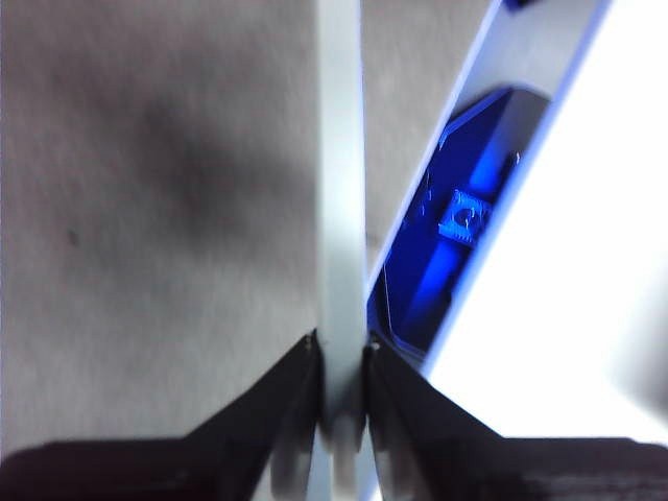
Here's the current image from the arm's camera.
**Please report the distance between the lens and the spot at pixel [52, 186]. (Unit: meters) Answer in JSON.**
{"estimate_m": 0.250}

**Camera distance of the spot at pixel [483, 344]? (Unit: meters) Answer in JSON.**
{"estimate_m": 0.253}

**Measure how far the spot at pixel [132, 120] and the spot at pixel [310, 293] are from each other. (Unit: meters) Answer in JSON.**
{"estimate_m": 0.129}

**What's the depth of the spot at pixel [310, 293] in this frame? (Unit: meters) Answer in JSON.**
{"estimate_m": 0.251}

